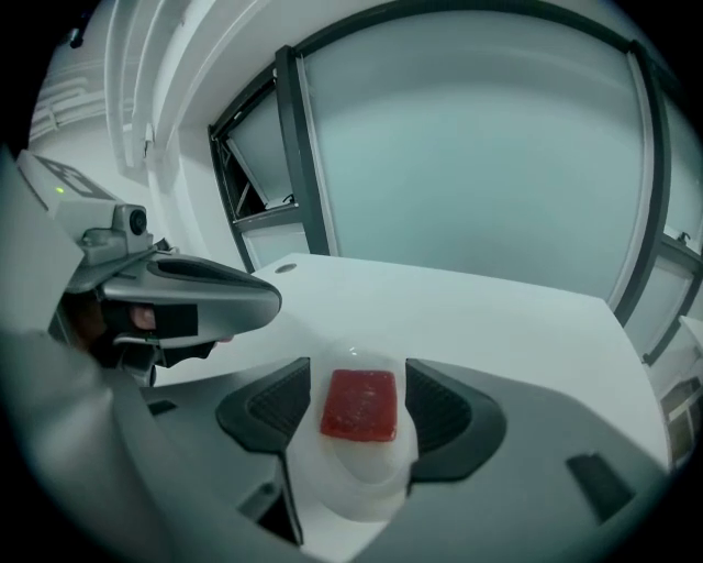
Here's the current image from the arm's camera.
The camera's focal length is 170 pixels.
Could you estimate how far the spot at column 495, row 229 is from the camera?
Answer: 0.517 metres
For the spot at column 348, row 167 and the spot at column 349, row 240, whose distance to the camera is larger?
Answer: the spot at column 349, row 240
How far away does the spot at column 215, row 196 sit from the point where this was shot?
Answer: 1.003 metres
